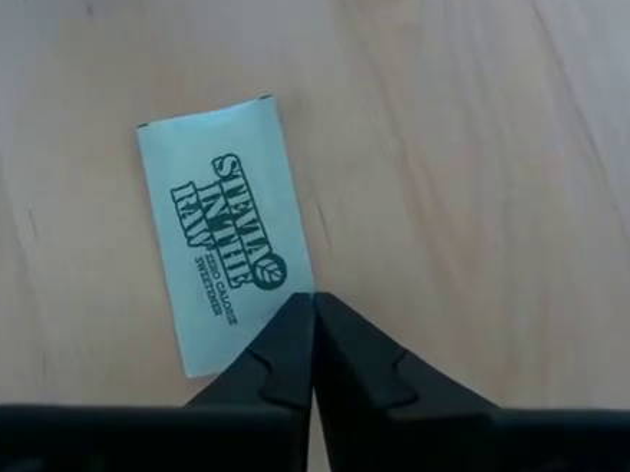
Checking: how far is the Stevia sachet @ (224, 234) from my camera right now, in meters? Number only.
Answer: 0.097
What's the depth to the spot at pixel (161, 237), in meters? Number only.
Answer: 0.096
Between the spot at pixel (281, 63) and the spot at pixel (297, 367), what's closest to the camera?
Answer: spot at pixel (297, 367)
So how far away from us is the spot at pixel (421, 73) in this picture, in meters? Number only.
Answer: 0.100
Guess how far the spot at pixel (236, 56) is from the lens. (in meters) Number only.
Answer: 0.101
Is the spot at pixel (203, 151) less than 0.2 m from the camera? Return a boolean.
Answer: true
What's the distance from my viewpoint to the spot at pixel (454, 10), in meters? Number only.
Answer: 0.101
